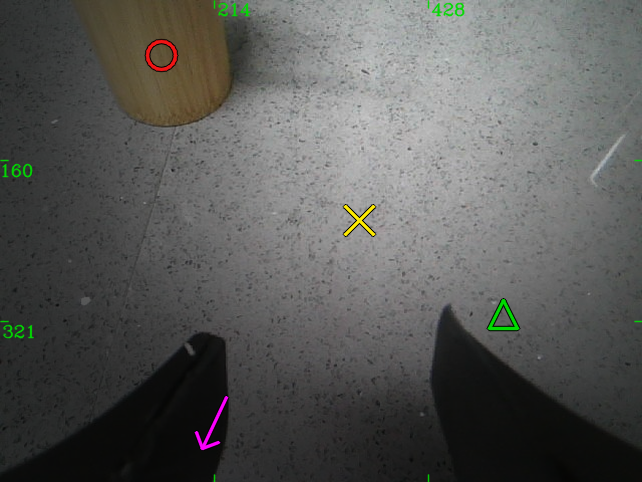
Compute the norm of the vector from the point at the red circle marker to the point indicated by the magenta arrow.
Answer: 23.9 cm
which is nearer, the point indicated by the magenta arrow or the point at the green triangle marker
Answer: the point indicated by the magenta arrow
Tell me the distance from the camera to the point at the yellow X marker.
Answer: 29.5 cm
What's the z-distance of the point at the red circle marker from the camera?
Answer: 27.9 cm
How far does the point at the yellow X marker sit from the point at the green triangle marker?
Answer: 9.4 cm
